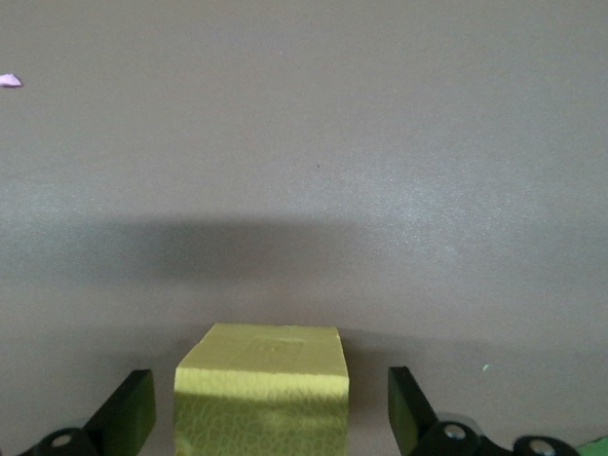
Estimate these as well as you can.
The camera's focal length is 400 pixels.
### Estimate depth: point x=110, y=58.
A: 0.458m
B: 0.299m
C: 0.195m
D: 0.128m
C

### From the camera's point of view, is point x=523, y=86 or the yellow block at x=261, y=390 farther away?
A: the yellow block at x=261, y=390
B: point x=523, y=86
B

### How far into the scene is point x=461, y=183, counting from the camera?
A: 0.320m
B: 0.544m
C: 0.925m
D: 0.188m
D

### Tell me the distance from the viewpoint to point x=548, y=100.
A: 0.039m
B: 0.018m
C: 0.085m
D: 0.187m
D

